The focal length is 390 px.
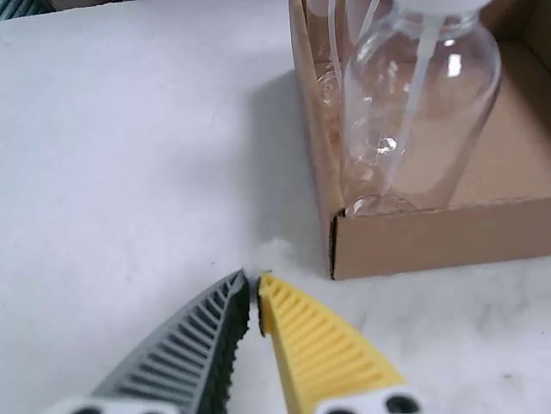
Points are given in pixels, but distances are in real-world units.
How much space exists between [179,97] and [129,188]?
80mm

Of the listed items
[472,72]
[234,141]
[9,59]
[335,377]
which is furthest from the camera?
[9,59]

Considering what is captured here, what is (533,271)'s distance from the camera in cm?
17.7

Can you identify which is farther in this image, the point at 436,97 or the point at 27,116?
the point at 27,116

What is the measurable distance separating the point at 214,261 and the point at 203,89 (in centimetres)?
13.6

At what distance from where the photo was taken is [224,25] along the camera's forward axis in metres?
0.316

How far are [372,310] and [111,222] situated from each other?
0.140 meters

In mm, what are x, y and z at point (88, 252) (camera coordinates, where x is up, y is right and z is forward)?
(-22, -95, 197)

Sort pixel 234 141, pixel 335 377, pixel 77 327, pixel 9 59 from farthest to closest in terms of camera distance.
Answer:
1. pixel 9 59
2. pixel 234 141
3. pixel 77 327
4. pixel 335 377

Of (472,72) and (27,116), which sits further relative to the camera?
(27,116)

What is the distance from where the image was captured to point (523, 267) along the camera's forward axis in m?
0.178

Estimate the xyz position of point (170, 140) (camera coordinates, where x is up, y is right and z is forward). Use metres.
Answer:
(0.042, -0.066, 0.242)

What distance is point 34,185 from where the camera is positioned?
0.742ft

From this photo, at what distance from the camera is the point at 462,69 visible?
4.90 inches

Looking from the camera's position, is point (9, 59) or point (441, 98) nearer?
point (441, 98)

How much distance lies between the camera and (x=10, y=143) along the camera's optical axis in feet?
0.813

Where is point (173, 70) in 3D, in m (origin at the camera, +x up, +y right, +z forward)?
(0.100, -0.075, 0.284)

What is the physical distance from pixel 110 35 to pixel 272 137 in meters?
0.181

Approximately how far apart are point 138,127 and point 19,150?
7.4cm

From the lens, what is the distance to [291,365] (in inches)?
3.64

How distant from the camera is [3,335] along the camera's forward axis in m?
0.174

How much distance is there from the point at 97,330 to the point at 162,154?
107mm

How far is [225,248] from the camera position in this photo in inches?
7.62
